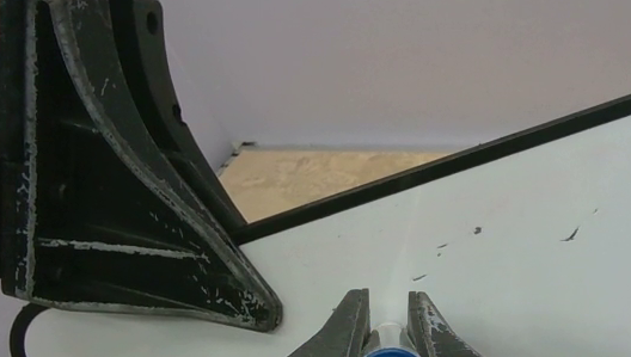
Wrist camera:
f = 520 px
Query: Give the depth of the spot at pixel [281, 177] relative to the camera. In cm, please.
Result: 77.2 centimeters
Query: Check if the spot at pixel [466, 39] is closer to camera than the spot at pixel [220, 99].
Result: yes
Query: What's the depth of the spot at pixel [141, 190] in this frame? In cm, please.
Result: 17.2 centimeters
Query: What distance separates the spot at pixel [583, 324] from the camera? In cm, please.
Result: 15.8 centimeters
